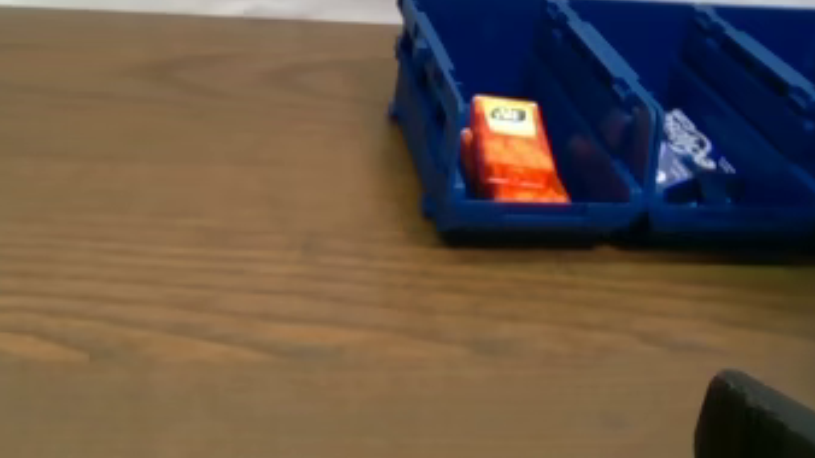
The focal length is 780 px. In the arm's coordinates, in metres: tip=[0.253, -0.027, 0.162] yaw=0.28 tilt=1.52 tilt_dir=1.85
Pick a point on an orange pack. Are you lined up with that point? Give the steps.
Orange pack: at (505, 150)
Where the gripper would land if it went straight down: below the picture
Error right in the picture: about 0.096 m
Error up in the picture: about 0.278 m
Picture right, in the arm's axes = (cos(yaw), sin(yaw)) = (cos(0.28), sin(0.28)) = (0.961, 0.276)
Picture up, in the arm's axes = (-sin(yaw), cos(yaw)) = (-0.276, 0.961)
Move = error right * picture right + error up * picture up = 0.096 * (0.961, 0.276) + 0.278 * (-0.276, 0.961) = (0.016, 0.294) m
New position = tip + move = (0.253, -0.027) + (0.016, 0.294) = (0.269, 0.267) m
Distance to move = sqrt(0.016^2 + 0.294^2) = 0.294 m
Lined up (within 0.02 m)? 0.294 >= 0.02, so no
